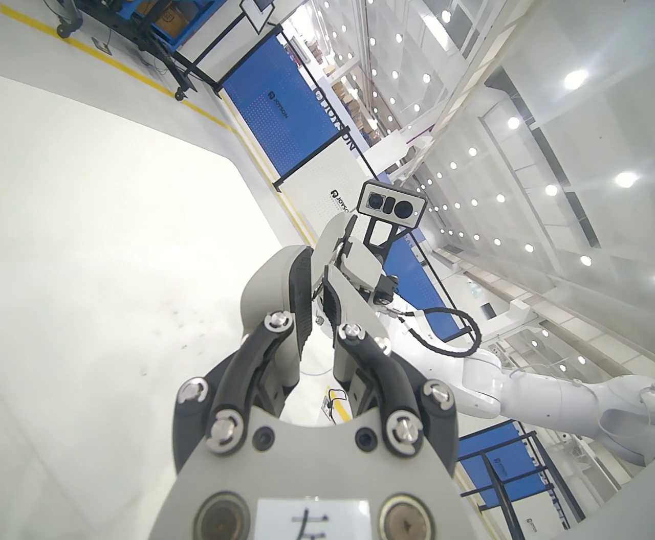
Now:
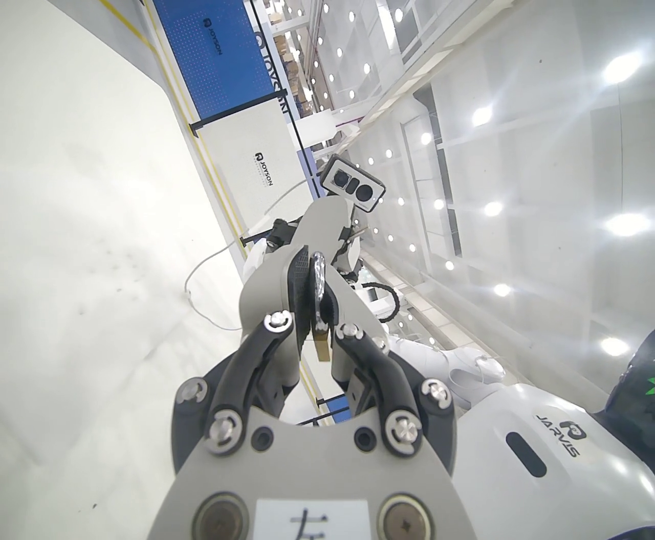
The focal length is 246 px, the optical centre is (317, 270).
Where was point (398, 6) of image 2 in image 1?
[444, 8]
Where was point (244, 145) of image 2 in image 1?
[320, 187]
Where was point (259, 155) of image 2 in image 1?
[334, 192]
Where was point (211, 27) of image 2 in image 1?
[275, 98]
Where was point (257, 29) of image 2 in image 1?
[314, 87]
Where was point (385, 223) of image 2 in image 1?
[486, 227]
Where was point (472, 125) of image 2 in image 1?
[566, 93]
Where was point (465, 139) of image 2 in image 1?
[563, 109]
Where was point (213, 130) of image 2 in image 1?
[292, 182]
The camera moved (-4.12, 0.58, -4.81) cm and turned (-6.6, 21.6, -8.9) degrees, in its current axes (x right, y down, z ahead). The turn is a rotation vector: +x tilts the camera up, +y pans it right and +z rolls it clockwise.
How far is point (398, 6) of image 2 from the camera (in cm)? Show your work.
Same point in image 1: (444, 8)
Lens distortion: too large to triangulate
Estimated depth: about 605.8 cm
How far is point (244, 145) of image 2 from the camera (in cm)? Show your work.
Same point in image 1: (320, 187)
Lens distortion: small
Without the rotation = (320, 187) rotated by (6.6, -21.6, 8.9) degrees = (238, 141)
Parallax in x = 238 - 244 = -6 px, too small to triangulate
Estimated depth: about 283.7 cm
